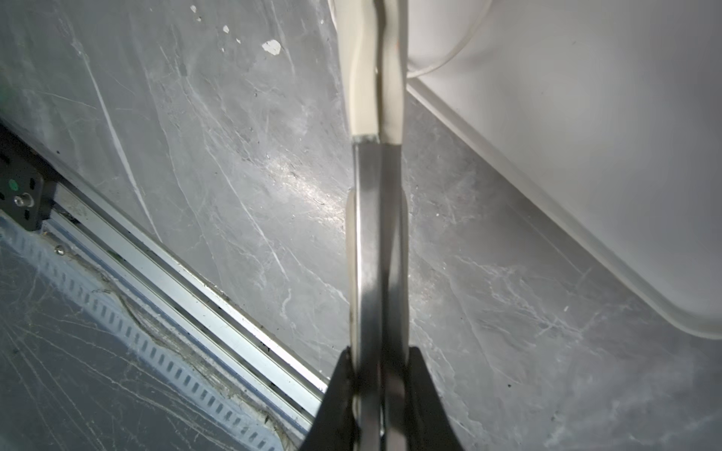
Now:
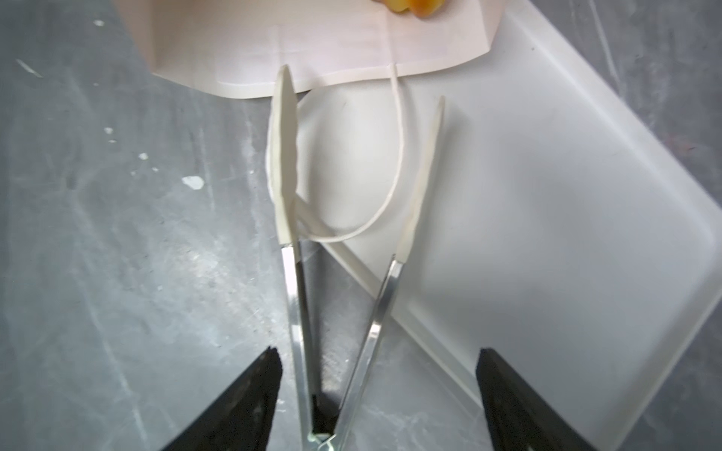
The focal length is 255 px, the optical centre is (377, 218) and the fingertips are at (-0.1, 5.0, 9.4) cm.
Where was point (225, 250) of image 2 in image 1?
[312, 115]
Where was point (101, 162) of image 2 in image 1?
[197, 45]
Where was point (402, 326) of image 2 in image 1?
[504, 176]
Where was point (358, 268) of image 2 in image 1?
[448, 115]
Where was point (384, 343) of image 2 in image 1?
[478, 197]
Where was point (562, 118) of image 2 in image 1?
out of view
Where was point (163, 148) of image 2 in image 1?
[239, 15]
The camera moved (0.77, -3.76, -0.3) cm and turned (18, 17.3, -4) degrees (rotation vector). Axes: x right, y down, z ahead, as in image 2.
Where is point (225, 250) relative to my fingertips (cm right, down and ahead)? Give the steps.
In image 1: (312, 115)
Lens distortion: small, but non-square pixels can throw off triangulation
Estimated depth ≈ 17.0 cm
Right of the camera ≈ -10.3 cm
Down from the camera ≈ 2.1 cm
Offset = (right, down, depth) - fingertips = (-10.3, 2.1, 17.0) - (-0.1, 5.0, 9.4) = (-10.2, -2.9, 7.6) cm
Would the fingertips close on that exact spot? no
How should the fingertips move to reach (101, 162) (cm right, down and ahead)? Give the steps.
In image 1: (197, 45)
Lens distortion: small
With the camera's turn undone = (197, 45) rotated by (-18, -17.3, 4) degrees = (111, 99)
Shift in y = 99 - 162 = -63 px
Pixels from centre = 99 - 218 = -119 px
Depth = (focal length × move down - pixels from centre × move ahead) / shift = (255 × (-3.76) - (-119) × (-0.3)) / (-63) = (-958.8 - 35.7) / (-63) = -994.5 / (-63) = 15.8 cm
Right of the camera ≈ -17.3 cm
Down from the camera ≈ -3.2 cm
Offset = (right, down, depth) - fingertips = (-17.3, -3.2, 15.8) - (-0.1, 5.0, 9.4) = (-17.2, -8.2, 6.4) cm
Would the fingertips close on that exact spot? no
